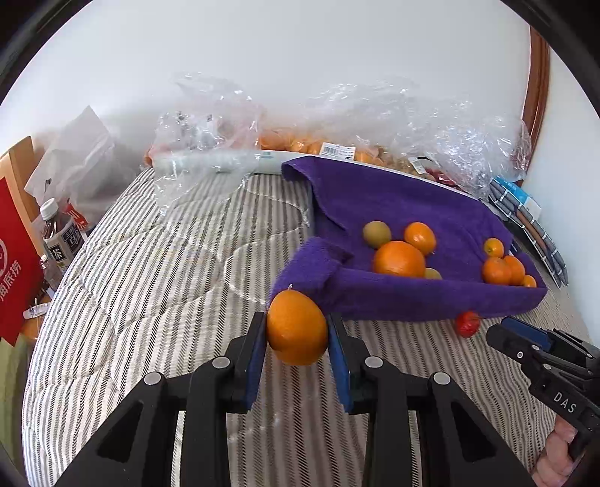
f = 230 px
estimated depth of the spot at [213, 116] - 9.2 inches
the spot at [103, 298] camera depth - 5.4 inches
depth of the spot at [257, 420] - 4.1 inches
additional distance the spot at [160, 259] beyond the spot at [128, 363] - 2.7 inches
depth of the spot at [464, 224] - 10.9 inches
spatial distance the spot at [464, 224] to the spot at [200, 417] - 14.7 inches
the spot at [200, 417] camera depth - 2.0 inches
